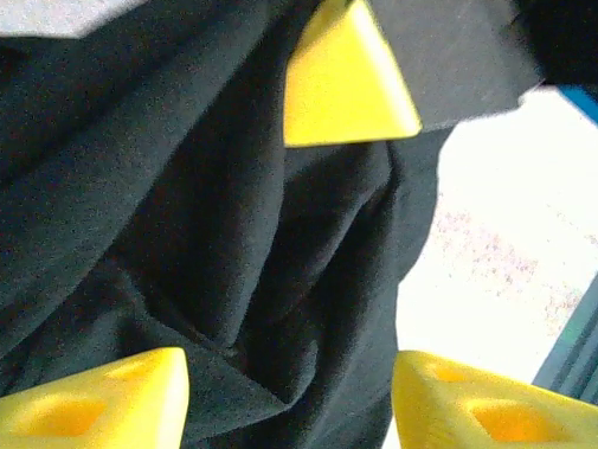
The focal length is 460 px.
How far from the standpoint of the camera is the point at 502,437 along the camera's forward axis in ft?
0.24

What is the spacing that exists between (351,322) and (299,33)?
113 mm

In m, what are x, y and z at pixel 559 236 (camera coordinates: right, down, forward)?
(0.250, 0.011, 0.449)

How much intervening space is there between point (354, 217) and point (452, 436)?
0.10 meters

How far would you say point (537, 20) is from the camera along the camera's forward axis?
0.412 feet

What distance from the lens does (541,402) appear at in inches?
2.82

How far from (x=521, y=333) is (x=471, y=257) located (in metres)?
0.07

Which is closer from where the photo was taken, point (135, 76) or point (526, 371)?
point (135, 76)

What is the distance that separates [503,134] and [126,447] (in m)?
0.52

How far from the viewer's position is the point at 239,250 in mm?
139

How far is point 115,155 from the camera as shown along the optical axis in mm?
105

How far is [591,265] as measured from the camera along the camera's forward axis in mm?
444

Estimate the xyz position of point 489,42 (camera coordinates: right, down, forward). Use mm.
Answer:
(48, -46, 116)

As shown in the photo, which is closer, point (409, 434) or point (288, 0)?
point (409, 434)

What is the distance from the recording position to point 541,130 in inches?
20.76

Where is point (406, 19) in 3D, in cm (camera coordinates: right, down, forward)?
(2.5, -4.7, 10.4)

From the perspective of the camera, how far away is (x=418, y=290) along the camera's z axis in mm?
363

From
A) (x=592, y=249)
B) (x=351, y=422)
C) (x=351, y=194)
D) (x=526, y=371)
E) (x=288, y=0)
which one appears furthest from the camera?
(x=592, y=249)

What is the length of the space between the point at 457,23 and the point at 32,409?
117mm

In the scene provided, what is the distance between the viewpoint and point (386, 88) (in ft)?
0.35

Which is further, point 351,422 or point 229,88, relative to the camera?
point 351,422

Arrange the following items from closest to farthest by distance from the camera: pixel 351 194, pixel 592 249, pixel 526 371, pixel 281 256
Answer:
pixel 351 194 → pixel 281 256 → pixel 526 371 → pixel 592 249

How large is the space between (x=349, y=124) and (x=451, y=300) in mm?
288
